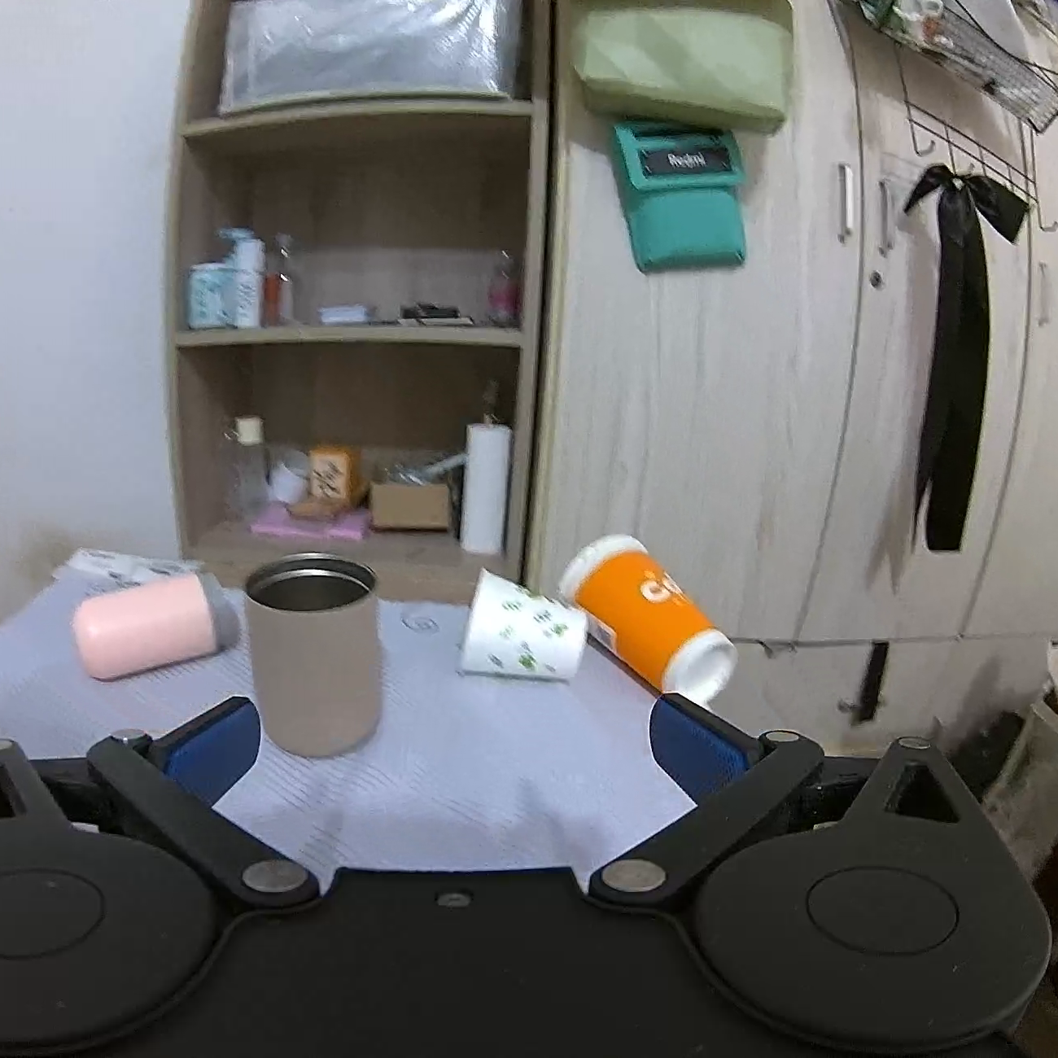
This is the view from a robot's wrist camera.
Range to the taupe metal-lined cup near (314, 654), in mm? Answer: The range from the camera to the taupe metal-lined cup near (314, 654) is 306 mm.
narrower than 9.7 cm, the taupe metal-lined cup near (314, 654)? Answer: yep
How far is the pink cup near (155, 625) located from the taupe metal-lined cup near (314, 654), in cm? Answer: The direct distance between the pink cup near (155, 625) and the taupe metal-lined cup near (314, 654) works out to 16 cm.
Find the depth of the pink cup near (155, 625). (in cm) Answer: From where the picture was taken, the pink cup near (155, 625) is about 39 cm away.
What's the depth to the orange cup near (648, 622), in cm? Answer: In camera coordinates, the orange cup near (648, 622) has a depth of 41 cm.
